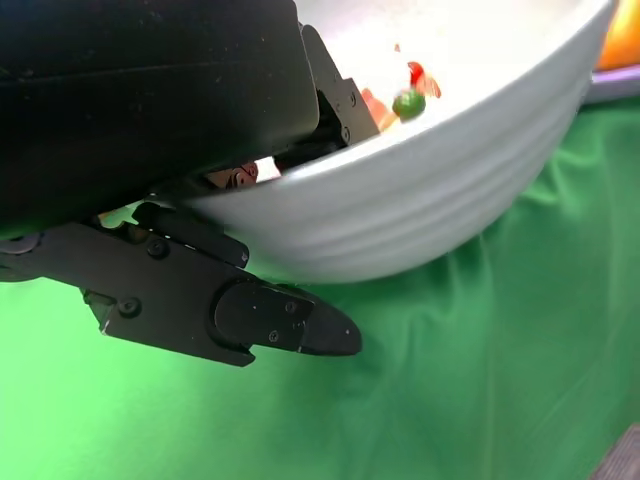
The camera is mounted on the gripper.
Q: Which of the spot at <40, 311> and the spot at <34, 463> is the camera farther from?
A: Looks like the spot at <40, 311>.
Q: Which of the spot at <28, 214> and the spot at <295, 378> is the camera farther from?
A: Looks like the spot at <295, 378>.
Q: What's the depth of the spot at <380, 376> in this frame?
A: I'd estimate 157 mm.
